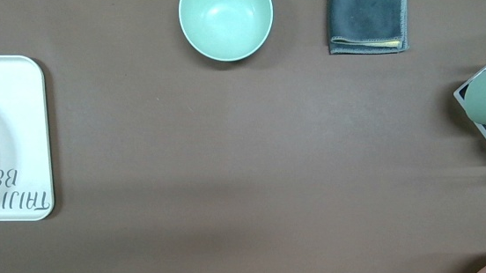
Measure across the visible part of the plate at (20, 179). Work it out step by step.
True span ~ 26.8 cm
Opposite edges: (21, 56), (21, 220)
Span in pixels = 220 - 56 = 164 px
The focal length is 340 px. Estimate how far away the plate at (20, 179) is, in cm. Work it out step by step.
Distance from the camera = focal length * true span / span in pixels = 340 * 26.8 / 164 = 55.6 cm
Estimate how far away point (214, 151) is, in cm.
56.2
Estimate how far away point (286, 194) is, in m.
0.571
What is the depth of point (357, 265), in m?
0.586
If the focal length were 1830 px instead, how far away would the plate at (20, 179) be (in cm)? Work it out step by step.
Distance from the camera = focal length * true span / span in pixels = 1830 * 26.8 / 164 = 299.0 cm
